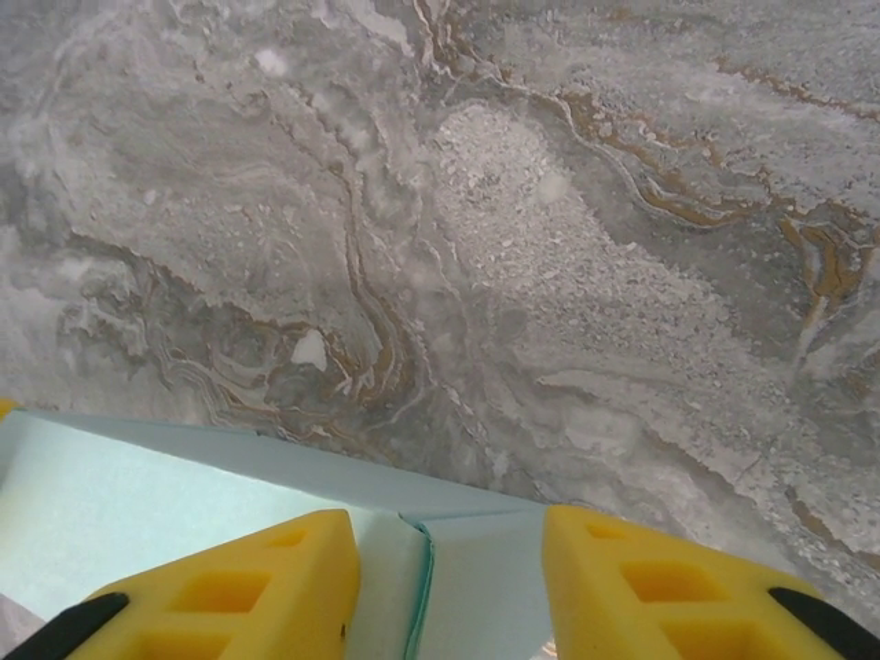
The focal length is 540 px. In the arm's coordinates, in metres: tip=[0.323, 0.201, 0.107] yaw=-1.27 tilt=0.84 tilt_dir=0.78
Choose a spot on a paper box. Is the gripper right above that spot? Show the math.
Paper box: at (107, 501)
Spot straight below the gripper: (447, 533)
Gap right in the picture ≈ -0.091 m
Gap up in the picture ≈ 0.006 m
Picture right, in the arm's axes = (cos(yaw), sin(yaw)) = (cos(-1.27), sin(-1.27)) = (0.296, -0.955)
Picture up, in the arm's axes = (-sin(yaw), cos(yaw)) = (0.955, 0.296)
Move = gap right × picture right + gap up × picture up = -0.091 × (0.296, -0.955) + 0.006 × (0.955, 0.296) = (-0.021, 0.089) m
New position = tip + move = (0.323, 0.201) + (-0.021, 0.089) = (0.302, 0.290) m
Distance to move = √((-0.021)² + 0.089²) = 0.091 m
Lined up (within 0.02 m)? 0.091 ≥ 0.02, so no
